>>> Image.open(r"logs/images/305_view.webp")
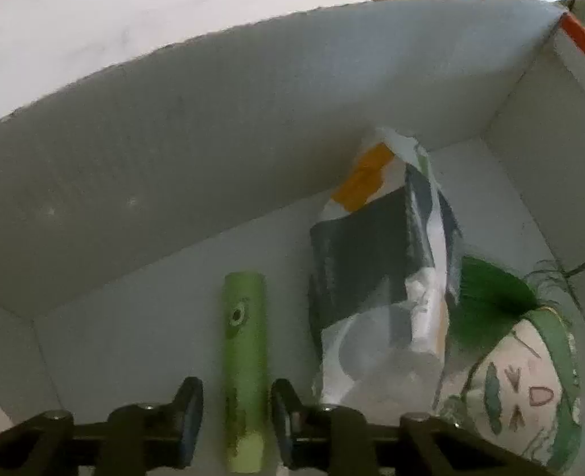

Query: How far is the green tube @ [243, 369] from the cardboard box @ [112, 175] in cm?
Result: 8.2 centimetres.
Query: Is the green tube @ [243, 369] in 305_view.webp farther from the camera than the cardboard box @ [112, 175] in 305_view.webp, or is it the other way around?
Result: The green tube.
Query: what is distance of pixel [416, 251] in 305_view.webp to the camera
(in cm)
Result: 12.5 centimetres.
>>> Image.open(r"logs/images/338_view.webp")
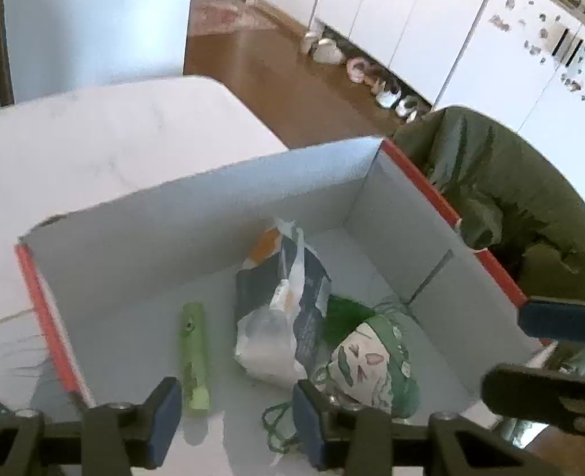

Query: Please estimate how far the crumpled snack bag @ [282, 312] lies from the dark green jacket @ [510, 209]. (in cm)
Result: 47.6 centimetres.
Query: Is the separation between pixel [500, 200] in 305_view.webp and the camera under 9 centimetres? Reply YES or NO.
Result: NO.
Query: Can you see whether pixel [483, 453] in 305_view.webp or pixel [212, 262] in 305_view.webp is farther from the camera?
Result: Pixel [212, 262] in 305_view.webp.
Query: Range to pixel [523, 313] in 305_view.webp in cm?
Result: 17.5 centimetres.
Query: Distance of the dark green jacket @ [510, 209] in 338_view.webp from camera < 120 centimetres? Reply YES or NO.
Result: YES.
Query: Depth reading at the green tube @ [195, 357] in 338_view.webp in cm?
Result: 25.4 centimetres.
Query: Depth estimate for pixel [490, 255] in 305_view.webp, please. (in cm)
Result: 19.9 centimetres.
